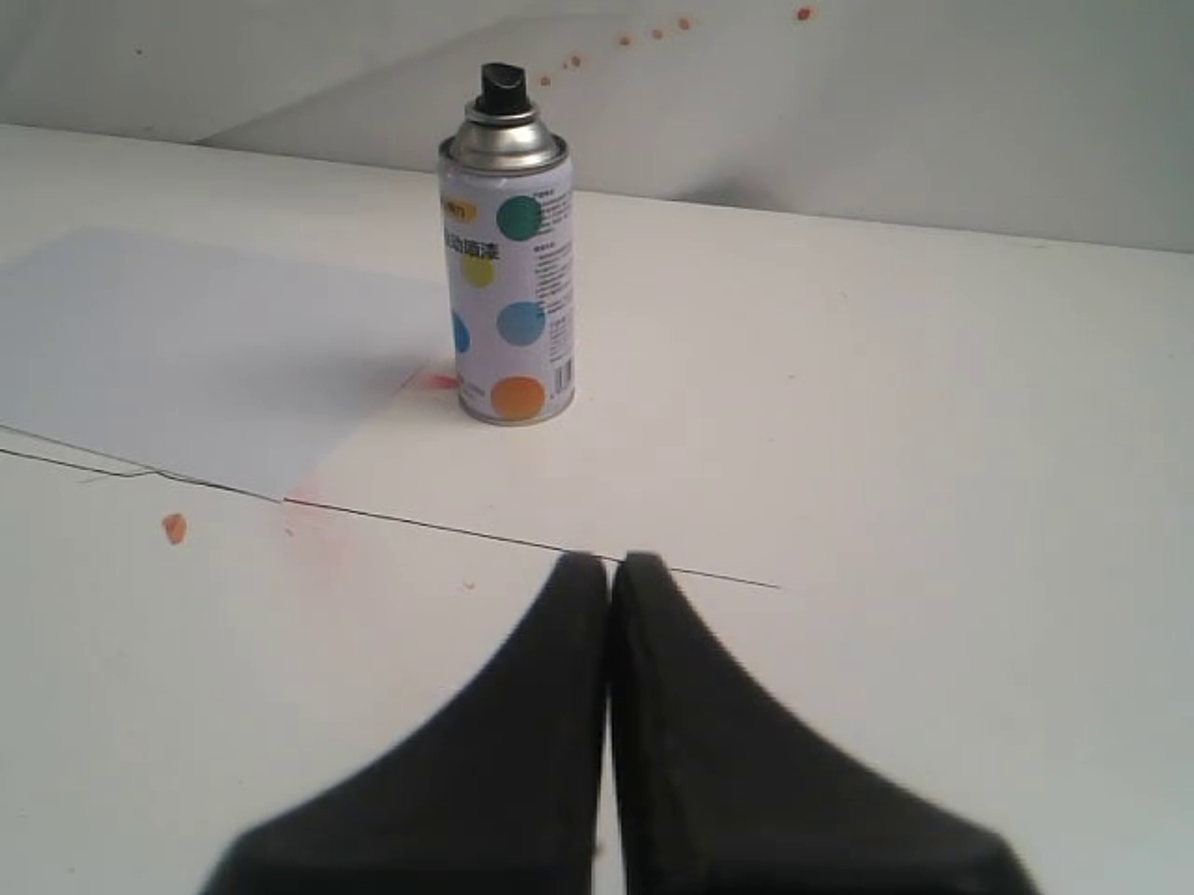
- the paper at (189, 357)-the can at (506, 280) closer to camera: the can
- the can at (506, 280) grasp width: 0.06 m
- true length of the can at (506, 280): 0.17 m
